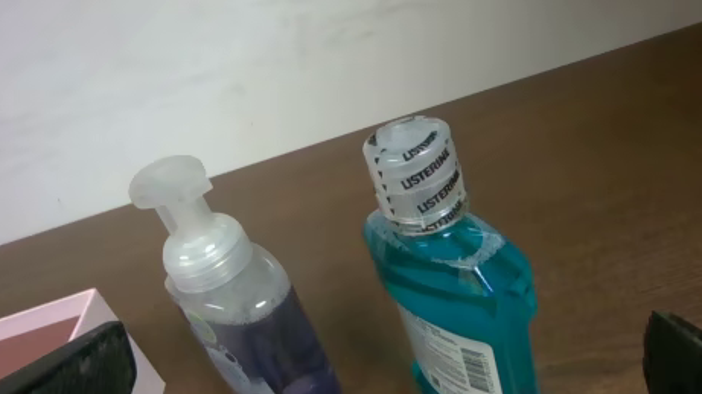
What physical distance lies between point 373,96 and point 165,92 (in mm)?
248

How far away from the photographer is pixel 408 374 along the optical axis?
30.0 centimetres

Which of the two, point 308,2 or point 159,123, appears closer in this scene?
point 308,2

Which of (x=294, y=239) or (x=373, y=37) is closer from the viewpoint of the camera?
(x=294, y=239)

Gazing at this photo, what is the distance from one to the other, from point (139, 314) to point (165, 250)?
223mm

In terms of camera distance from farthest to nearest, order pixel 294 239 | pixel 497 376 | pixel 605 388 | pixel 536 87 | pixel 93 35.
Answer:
1. pixel 536 87
2. pixel 93 35
3. pixel 294 239
4. pixel 605 388
5. pixel 497 376

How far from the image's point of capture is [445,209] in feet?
0.551

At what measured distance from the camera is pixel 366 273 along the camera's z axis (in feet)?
1.283

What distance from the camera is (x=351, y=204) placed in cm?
48.1

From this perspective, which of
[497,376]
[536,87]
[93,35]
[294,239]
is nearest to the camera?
[497,376]

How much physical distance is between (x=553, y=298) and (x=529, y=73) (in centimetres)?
39.0

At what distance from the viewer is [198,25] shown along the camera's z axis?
54.6cm

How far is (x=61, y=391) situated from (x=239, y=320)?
0.170 meters

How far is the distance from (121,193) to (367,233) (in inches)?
20.92

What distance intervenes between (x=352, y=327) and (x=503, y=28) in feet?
1.387

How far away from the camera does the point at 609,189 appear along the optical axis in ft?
1.272

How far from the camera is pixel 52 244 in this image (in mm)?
603

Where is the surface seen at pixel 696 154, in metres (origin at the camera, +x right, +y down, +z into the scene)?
(0.284, -0.035, 0.392)

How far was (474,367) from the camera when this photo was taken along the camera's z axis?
0.191 meters

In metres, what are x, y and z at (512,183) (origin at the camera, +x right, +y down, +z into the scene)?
(0.143, -0.012, 0.433)

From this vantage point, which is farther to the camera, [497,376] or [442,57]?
[442,57]

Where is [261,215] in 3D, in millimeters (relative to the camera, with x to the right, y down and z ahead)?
(-92, 18, 516)

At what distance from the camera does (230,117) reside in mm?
606
